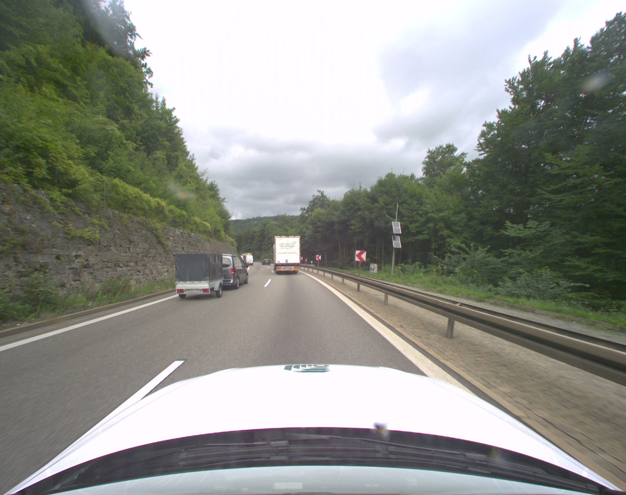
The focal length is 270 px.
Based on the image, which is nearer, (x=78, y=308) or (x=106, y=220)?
(x=78, y=308)

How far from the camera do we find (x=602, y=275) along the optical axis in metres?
14.7

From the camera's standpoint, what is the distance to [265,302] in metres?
10.0

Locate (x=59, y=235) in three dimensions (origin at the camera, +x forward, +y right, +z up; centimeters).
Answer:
(890, -852, 41)

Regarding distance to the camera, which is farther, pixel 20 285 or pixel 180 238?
pixel 180 238

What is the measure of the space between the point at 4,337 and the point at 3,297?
1.67 meters

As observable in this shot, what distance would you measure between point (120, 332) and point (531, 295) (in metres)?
17.0

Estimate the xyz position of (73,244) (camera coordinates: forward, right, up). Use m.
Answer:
(9.39, -8.48, 0.11)

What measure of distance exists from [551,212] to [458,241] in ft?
27.6

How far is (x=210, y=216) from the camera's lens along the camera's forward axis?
32.7 m

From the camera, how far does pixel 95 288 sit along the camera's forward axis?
975 centimetres

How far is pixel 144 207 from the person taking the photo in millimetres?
15330

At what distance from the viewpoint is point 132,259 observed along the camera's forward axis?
12.7m

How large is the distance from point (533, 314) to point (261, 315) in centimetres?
1091

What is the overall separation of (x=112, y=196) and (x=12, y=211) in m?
5.47

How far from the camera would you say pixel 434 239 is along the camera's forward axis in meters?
33.7

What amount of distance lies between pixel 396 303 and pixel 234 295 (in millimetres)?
7006

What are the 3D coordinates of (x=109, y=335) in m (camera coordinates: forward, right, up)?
(5.71, -4.42, -1.89)

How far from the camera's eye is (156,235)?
15.5m

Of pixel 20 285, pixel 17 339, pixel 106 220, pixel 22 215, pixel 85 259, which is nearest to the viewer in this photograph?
pixel 17 339

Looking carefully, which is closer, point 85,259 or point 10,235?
point 10,235

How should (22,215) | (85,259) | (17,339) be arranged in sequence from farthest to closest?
1. (85,259)
2. (22,215)
3. (17,339)

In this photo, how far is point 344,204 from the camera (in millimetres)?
47981
